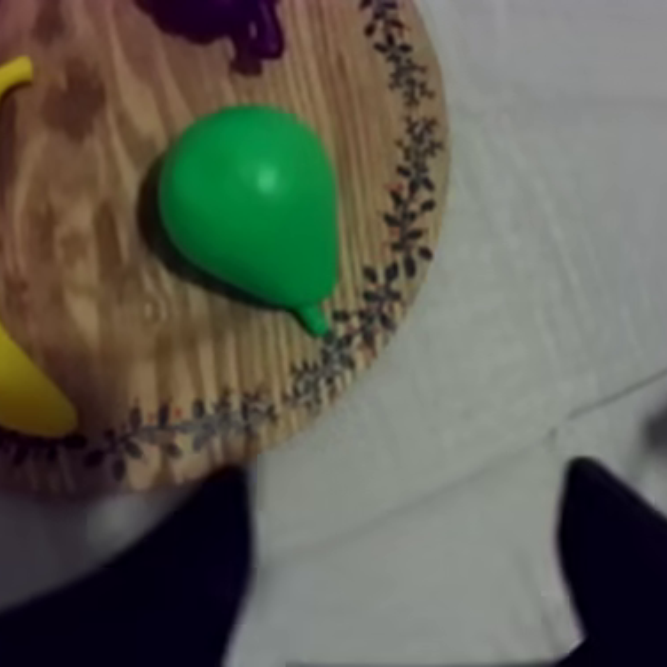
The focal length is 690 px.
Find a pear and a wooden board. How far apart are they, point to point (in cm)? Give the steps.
Pear: pixel (251, 201), depth ≈ 24.0 cm
Wooden board: pixel (96, 309), depth ≈ 26.3 cm
Difference across the image ≈ 8.0 cm
Depth difference = 26.3 − 24.0 = 2.3 cm
Distance = √(difference across the image² + depth difference²) = √(8.0² + 2.3²) = 8.3 cm
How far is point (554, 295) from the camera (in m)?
0.380
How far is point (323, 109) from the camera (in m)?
0.314
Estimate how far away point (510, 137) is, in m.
0.377
